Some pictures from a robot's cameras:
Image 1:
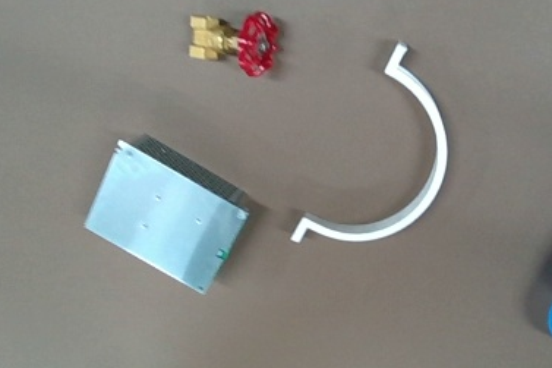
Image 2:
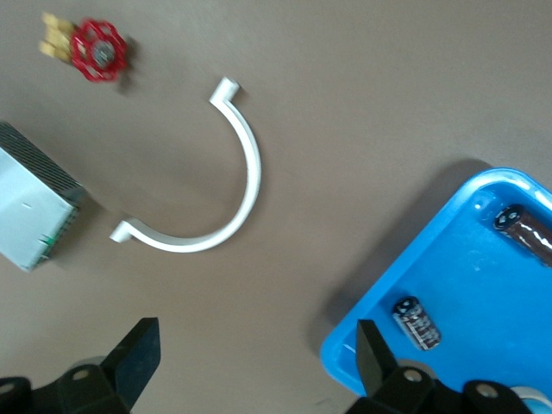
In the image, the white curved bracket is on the left.
